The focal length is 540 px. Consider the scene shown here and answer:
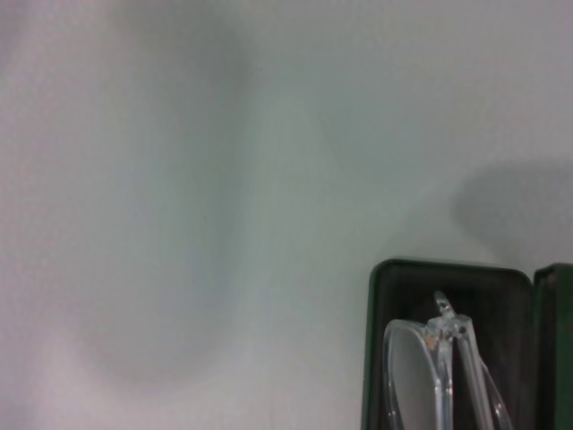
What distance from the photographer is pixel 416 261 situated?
23.4cm

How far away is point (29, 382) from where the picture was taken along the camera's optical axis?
236mm

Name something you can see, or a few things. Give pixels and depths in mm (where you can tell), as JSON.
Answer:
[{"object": "glasses", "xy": [442, 358]}, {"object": "case", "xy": [450, 294], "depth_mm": 228}]

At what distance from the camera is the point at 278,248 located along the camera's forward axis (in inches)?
9.54

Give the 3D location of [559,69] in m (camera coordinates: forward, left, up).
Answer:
(0.249, -0.121, 0.067)

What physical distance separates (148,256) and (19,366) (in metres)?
0.072

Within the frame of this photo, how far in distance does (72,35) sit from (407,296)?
0.631 feet

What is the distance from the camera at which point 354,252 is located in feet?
0.793

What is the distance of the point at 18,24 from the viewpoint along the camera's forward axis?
0.254m

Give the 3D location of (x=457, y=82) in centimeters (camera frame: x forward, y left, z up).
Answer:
(25.0, -7.5, 6.2)

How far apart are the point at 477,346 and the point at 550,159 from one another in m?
0.091

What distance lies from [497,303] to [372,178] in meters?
0.075

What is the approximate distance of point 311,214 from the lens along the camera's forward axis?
0.800 feet

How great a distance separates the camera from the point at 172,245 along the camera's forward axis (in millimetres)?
243

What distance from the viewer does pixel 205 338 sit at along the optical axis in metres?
0.239
